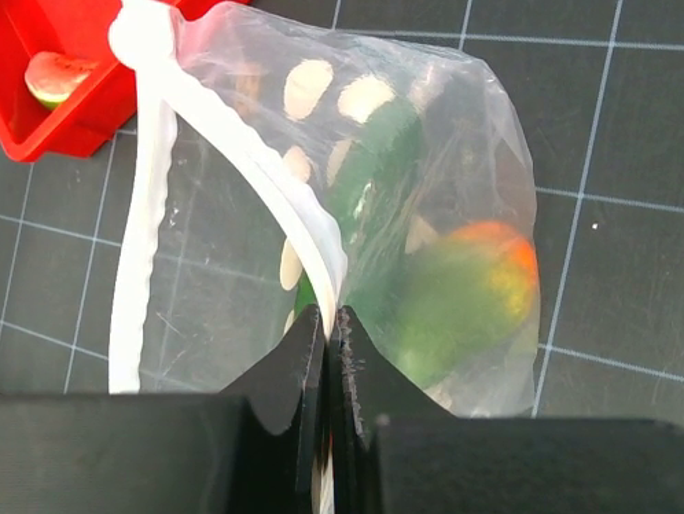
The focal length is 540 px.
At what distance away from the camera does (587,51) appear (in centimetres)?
37.6

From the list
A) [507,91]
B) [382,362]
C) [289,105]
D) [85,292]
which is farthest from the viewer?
[85,292]

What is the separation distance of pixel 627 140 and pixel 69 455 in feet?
1.330

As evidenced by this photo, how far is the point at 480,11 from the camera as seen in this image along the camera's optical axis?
0.403 m

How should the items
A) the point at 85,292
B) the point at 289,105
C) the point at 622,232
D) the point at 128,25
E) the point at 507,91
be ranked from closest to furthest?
the point at 128,25 → the point at 289,105 → the point at 622,232 → the point at 507,91 → the point at 85,292

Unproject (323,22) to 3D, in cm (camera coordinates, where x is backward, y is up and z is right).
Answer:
(-44.7, 19.6, -1.6)

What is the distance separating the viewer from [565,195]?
14.87 inches

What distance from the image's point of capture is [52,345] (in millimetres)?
533

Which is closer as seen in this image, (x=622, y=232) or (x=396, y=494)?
(x=396, y=494)

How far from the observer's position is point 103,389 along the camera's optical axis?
0.509 metres

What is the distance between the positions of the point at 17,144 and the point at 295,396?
0.479 metres

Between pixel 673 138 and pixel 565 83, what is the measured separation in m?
0.080

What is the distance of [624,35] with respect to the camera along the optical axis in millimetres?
369

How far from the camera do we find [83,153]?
0.509 metres

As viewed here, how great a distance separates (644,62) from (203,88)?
1.113ft

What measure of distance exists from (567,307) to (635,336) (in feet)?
0.149

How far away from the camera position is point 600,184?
0.370 meters

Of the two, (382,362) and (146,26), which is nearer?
(382,362)

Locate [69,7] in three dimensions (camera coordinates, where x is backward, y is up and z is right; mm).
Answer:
(-540, 256, -279)

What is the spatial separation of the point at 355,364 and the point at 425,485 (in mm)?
67

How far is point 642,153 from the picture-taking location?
36.2 centimetres

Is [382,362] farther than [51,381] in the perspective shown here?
No

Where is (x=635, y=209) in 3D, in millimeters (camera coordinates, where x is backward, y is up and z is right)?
(-362, 32, 198)
